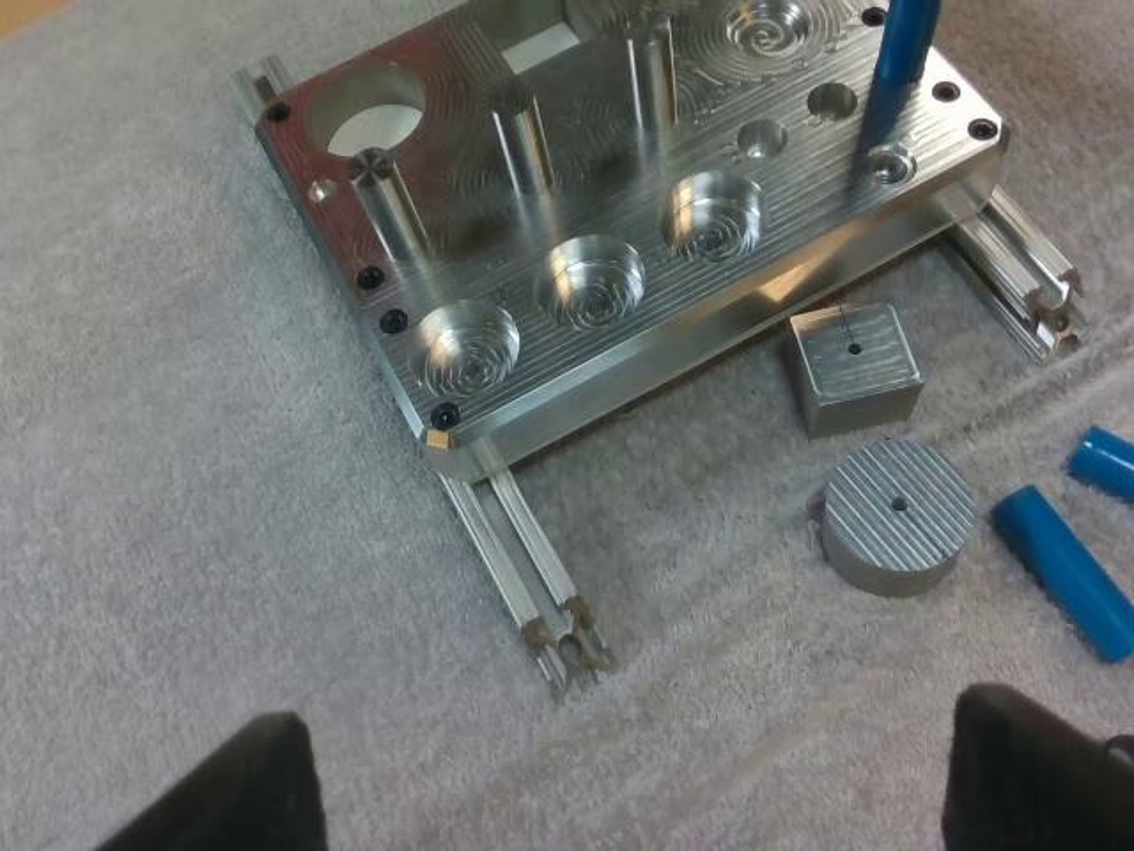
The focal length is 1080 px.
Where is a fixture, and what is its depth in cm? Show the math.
Position in the image: (621, 233)
Opposite edges: (389, 387), (969, 83)
Apparent size = √((969 - 389)² + (387 - 83)²) = 655 px
Physical size ≈ 24.4 cm
Depth = focal length · physical size / apparent size = 1080 · 24.4 / 655 = 40.2 cm
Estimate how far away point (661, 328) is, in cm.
38.3
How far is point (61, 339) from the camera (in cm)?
47.9
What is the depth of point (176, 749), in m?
0.394
